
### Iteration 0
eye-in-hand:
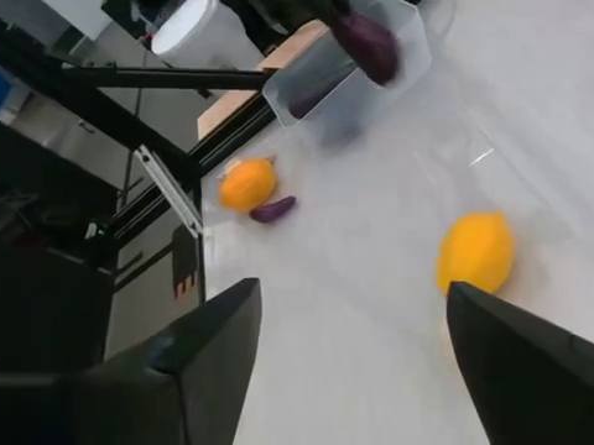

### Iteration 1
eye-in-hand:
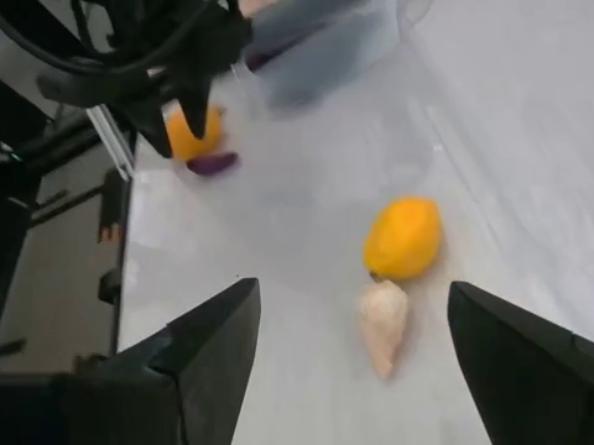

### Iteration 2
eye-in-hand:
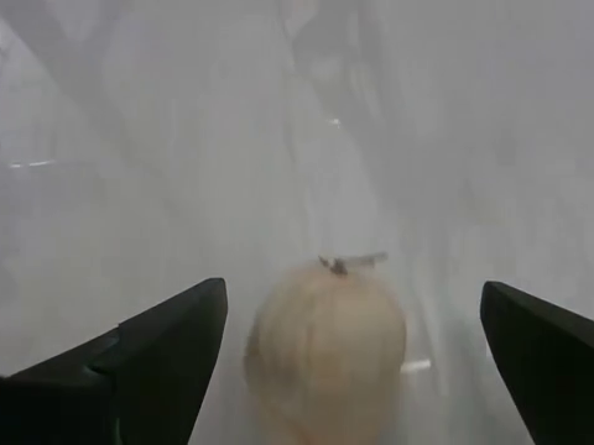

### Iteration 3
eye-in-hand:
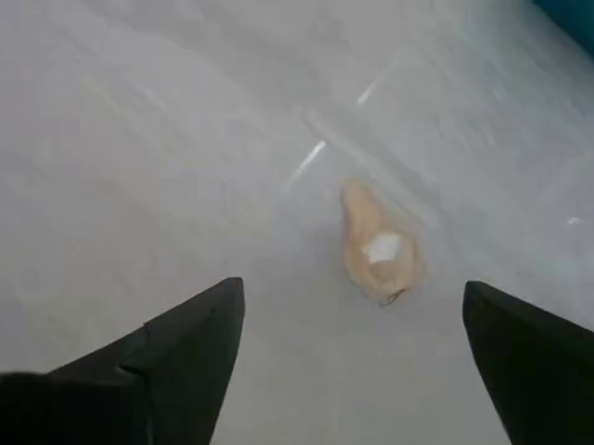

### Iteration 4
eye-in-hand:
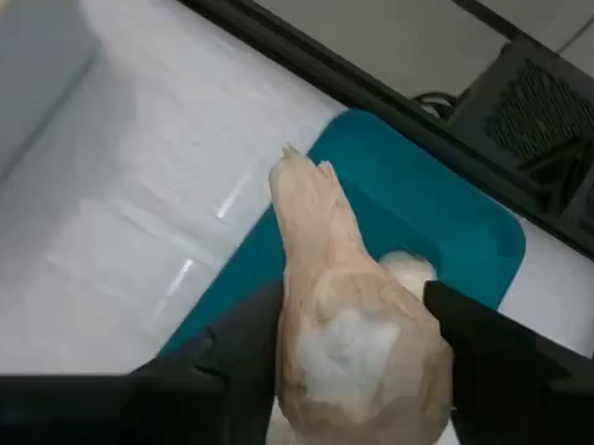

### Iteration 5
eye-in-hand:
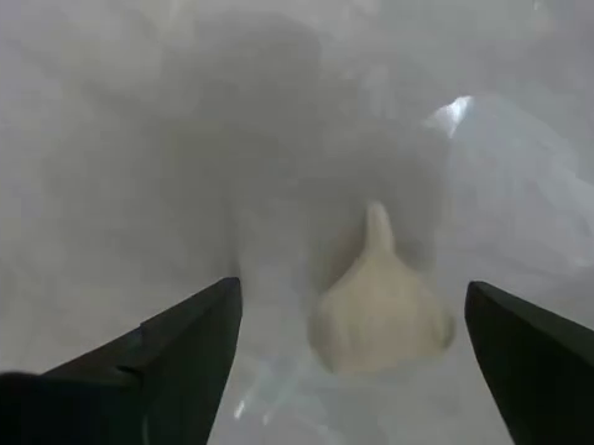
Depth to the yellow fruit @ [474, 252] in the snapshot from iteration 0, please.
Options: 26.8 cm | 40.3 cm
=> 26.8 cm
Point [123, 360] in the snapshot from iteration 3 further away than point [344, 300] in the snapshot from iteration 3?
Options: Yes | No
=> No
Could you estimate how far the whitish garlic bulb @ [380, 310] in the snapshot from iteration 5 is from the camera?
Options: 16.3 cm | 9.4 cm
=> 9.4 cm
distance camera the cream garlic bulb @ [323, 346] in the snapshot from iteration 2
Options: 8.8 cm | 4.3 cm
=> 8.8 cm
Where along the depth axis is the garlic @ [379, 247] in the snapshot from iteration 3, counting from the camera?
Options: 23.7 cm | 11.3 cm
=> 23.7 cm
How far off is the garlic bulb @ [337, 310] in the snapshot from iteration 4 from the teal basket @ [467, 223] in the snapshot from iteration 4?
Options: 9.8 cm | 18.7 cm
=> 18.7 cm
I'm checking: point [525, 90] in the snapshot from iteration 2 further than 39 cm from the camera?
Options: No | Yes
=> No
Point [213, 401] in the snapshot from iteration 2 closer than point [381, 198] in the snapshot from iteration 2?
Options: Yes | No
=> Yes
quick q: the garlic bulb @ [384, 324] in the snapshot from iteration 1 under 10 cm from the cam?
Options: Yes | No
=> No
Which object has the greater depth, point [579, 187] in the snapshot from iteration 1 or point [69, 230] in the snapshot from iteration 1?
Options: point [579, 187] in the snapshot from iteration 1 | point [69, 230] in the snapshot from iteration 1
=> point [69, 230] in the snapshot from iteration 1
